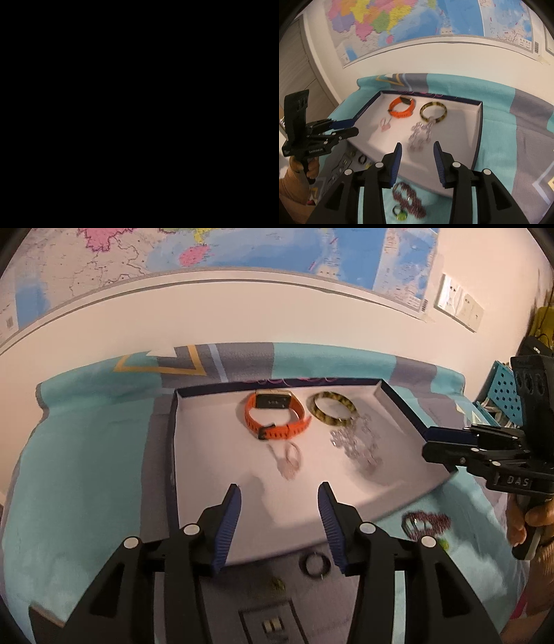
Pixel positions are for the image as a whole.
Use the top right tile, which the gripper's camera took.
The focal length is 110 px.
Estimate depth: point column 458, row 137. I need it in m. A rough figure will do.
0.18 metres
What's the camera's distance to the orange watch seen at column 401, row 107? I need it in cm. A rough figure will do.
28 centimetres
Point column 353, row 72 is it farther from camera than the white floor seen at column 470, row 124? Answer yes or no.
Yes
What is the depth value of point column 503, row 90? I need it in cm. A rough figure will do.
19 centimetres
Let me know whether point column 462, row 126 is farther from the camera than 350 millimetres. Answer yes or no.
No
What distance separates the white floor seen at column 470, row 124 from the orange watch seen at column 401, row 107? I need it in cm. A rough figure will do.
17 centimetres
